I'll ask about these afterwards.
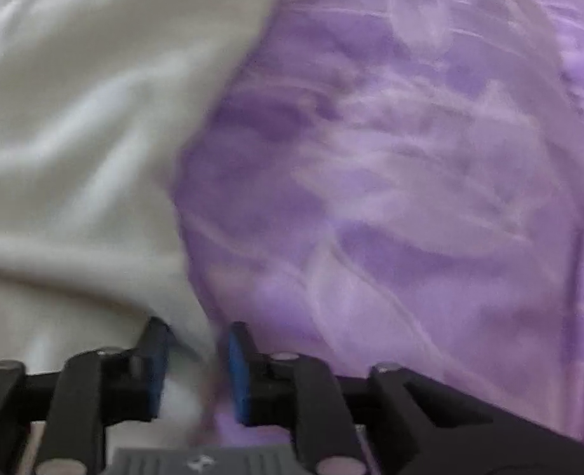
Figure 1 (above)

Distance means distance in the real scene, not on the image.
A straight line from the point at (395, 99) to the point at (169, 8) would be 5 inches long.
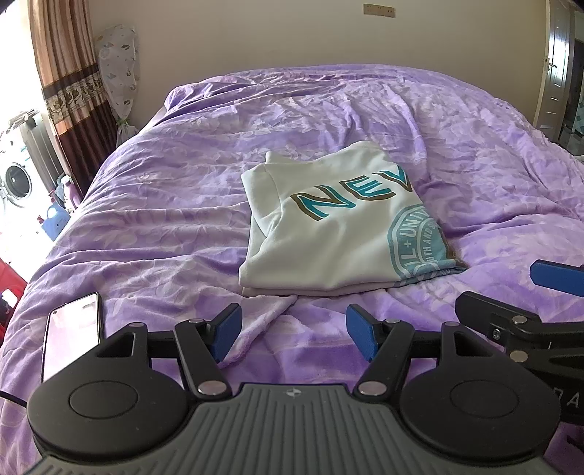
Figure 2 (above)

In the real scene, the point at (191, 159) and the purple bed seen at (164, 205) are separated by 7 inches, point to point.
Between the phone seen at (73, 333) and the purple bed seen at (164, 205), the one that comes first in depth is the phone.
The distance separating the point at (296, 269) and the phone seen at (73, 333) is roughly 10 inches.
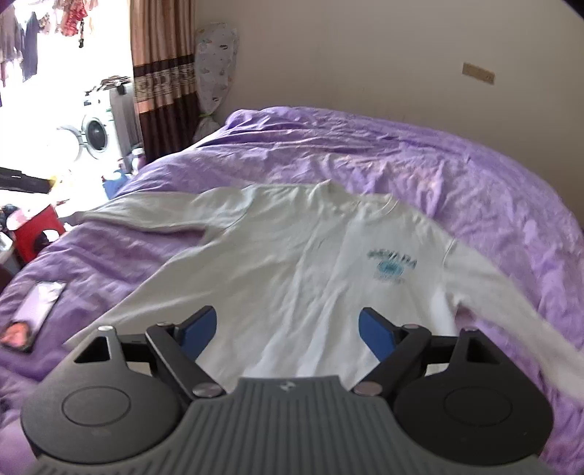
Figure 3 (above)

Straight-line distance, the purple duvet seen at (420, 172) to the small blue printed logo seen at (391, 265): 19 inches.
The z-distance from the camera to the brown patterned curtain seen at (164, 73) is 56 inches.
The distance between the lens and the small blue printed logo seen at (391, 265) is 19 inches.
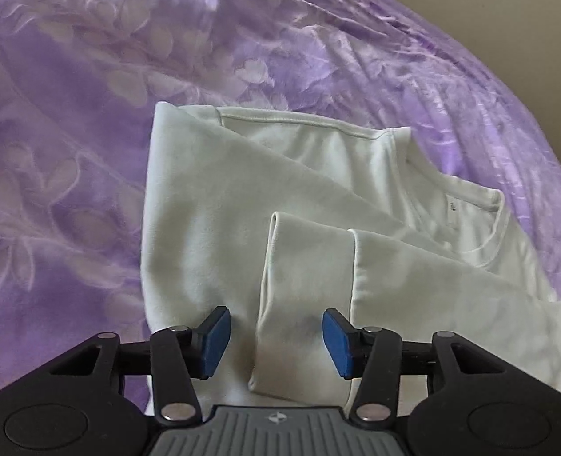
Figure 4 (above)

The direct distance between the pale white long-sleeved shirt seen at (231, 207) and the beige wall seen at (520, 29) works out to 83 inches.
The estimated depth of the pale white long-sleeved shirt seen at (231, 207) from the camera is 7 inches.
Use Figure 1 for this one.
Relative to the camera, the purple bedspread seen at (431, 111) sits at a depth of 9 inches.
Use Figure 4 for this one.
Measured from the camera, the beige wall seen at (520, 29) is 50 inches away.
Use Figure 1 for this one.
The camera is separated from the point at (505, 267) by 8 inches.
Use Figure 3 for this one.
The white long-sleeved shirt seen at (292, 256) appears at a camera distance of 20 inches.
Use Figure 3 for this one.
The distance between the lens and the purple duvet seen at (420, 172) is 31 inches.
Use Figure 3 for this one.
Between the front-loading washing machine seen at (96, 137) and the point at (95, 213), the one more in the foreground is the point at (95, 213).
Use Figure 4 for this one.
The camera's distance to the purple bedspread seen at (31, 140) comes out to 6 inches.
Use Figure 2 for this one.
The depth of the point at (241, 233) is 14 inches.
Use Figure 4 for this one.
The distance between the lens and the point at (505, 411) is 2 inches.
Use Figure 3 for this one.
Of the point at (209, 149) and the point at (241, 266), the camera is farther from the point at (209, 149).
